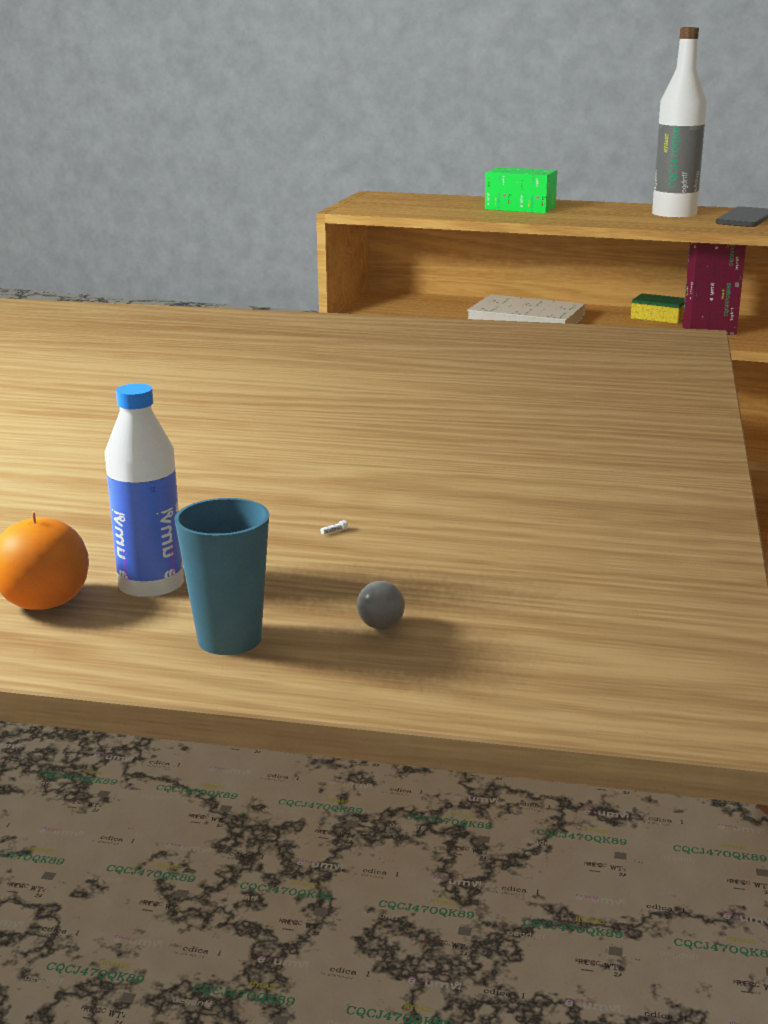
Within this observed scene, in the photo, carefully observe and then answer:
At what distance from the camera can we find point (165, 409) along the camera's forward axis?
1587 millimetres

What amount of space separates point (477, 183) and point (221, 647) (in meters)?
3.581

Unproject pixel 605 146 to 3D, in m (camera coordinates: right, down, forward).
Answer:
(0.722, -1.192, 4.187)

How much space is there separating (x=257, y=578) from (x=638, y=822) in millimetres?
1101

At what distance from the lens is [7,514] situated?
1.289 m

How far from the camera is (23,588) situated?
41.72 inches

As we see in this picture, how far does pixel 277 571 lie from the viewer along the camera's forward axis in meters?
1.164

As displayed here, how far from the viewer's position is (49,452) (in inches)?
57.11

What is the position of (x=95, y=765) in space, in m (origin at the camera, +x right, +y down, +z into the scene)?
(-0.462, 0.406, 2.055)

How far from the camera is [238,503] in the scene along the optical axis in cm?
103.5

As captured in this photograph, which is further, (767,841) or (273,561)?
(767,841)

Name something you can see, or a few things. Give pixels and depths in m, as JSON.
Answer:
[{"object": "cup", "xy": [225, 571], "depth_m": 0.987}]

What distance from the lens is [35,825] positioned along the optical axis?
1.914 m

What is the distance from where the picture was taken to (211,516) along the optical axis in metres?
1.037

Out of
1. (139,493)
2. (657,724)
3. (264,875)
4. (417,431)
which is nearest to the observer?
(657,724)

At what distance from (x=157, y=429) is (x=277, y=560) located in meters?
0.180

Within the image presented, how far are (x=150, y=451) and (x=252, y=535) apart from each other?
0.148 m

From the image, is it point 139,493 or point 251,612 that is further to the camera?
point 139,493
